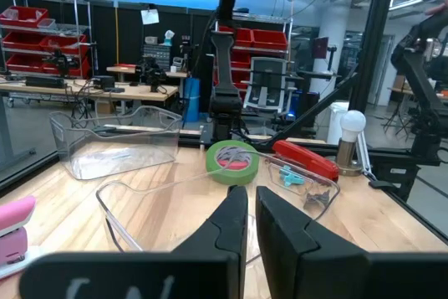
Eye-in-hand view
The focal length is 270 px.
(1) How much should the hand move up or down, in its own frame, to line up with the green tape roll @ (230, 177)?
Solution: down: 176 millimeters
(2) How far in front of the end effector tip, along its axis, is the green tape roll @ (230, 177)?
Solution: 400 millimeters
